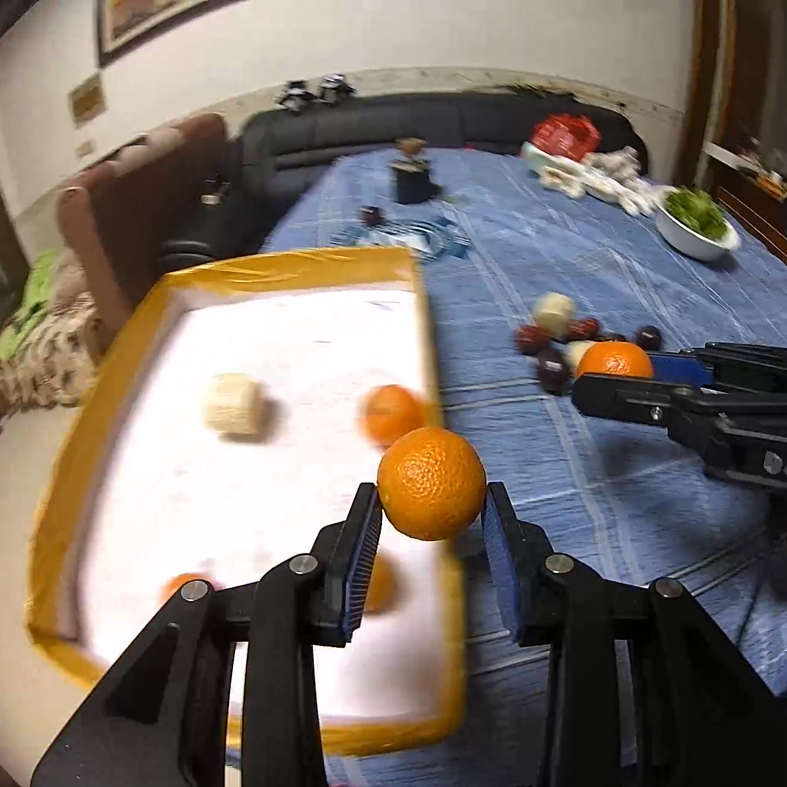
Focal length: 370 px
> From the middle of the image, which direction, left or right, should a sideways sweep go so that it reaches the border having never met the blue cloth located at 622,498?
left
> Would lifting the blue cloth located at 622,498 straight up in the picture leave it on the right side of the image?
yes
